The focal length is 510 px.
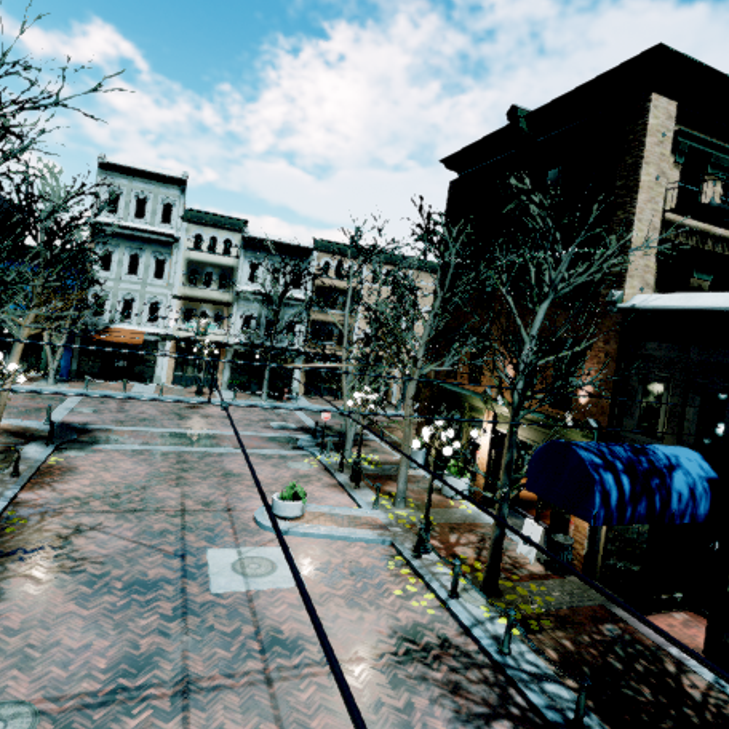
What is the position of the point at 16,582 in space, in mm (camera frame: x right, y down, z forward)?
(-6966, 4353, 11054)

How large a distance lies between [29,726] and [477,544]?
11.1 m

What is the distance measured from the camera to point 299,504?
15414 millimetres

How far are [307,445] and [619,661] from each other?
1659 cm

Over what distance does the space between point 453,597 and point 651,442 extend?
6.16m

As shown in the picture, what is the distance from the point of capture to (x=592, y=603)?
12541 millimetres

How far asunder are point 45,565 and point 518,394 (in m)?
10.9

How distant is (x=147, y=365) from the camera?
117 feet

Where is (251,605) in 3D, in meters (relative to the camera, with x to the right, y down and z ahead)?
(-2.31, 4.97, 11.16)

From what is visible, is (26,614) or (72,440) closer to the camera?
(26,614)

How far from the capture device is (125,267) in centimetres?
3479

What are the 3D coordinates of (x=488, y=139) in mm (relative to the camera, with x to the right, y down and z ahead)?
(4907, -8868, 19351)

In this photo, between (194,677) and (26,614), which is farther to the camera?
(26,614)

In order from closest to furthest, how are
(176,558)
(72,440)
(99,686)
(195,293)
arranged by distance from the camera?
(99,686)
(176,558)
(72,440)
(195,293)

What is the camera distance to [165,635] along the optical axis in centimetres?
990

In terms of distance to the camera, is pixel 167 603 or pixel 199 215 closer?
pixel 167 603

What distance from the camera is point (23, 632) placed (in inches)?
378

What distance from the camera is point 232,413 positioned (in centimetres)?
3028

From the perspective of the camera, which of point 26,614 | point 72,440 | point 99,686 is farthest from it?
point 72,440

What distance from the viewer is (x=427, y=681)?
9393 mm

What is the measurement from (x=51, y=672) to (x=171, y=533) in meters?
5.37

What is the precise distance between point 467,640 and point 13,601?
8.83m

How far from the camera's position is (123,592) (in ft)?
36.5
